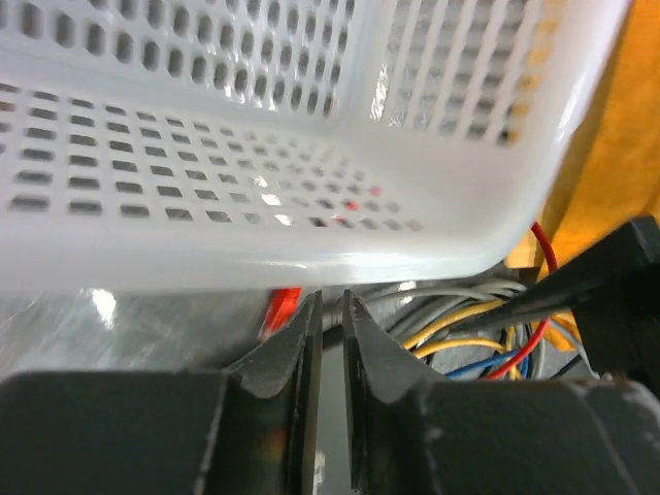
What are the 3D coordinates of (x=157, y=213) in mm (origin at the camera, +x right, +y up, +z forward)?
(-46, 9, 103)

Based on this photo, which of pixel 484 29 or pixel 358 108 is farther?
pixel 358 108

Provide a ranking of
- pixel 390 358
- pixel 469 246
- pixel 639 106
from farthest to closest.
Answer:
1. pixel 639 106
2. pixel 469 246
3. pixel 390 358

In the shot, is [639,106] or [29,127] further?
[639,106]

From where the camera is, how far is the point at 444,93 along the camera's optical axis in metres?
0.18

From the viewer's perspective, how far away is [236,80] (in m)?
0.18

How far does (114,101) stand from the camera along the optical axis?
154 millimetres

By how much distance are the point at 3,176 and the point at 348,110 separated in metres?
0.16

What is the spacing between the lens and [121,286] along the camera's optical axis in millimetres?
96

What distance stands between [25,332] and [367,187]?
16.0cm

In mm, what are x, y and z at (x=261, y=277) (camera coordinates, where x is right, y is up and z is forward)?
(-21, -8, 114)

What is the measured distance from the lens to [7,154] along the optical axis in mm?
100

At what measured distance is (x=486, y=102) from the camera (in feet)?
0.54

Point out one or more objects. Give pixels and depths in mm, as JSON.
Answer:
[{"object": "white basket", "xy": [206, 155], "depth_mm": 149}]

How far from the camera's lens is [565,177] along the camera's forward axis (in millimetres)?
288

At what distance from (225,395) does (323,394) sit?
0.22 metres

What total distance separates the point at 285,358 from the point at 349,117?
0.527ft

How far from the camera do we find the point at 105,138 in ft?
0.42
